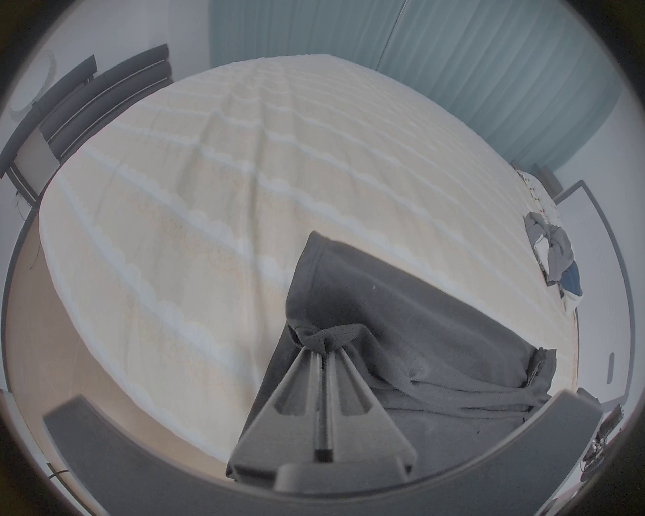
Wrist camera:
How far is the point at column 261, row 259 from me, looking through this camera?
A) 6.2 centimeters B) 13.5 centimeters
B
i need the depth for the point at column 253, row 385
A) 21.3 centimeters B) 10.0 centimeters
B
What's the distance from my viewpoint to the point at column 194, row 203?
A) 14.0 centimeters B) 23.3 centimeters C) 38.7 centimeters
A
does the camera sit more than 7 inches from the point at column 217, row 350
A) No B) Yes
A
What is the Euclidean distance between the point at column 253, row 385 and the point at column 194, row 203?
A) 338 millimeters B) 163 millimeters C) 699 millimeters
B
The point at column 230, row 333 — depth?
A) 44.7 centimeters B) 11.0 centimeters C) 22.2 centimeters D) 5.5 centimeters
B
